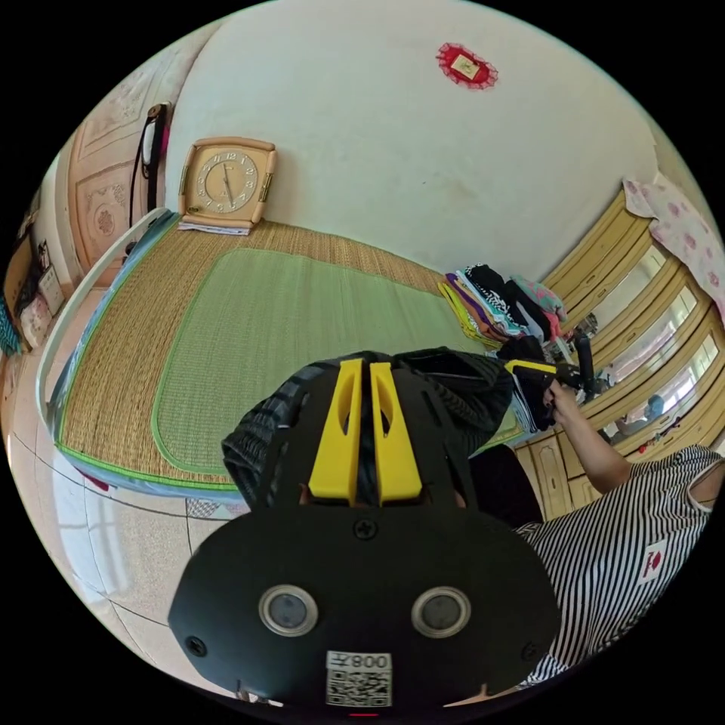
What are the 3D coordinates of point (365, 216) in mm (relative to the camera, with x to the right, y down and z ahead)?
(9, -863, 1028)

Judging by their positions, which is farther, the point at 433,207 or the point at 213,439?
the point at 433,207

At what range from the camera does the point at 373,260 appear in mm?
1123

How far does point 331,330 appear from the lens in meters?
0.736

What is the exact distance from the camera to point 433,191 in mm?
922

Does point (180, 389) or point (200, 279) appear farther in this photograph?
point (200, 279)

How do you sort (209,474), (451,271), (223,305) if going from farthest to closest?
(451,271) > (223,305) > (209,474)

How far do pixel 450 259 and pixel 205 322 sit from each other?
60.49 inches

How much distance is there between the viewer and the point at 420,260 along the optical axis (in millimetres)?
1355

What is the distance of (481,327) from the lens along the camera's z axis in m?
1.099

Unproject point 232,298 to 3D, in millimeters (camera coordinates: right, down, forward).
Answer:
(-448, -237, 620)

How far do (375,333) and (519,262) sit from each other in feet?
5.292

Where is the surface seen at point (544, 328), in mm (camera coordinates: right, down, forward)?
(1379, -308, 1266)

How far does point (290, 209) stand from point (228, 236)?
36.1cm

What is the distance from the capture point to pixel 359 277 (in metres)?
0.973

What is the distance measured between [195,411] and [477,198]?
1.691 metres

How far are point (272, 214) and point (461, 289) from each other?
1.185 meters

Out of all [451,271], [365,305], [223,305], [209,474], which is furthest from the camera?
[451,271]

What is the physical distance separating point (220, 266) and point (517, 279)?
1.922 metres

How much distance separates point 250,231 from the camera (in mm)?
830

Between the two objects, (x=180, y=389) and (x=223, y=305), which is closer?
(x=180, y=389)

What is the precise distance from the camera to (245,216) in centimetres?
78.3

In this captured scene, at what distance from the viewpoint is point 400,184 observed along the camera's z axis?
88.2 cm
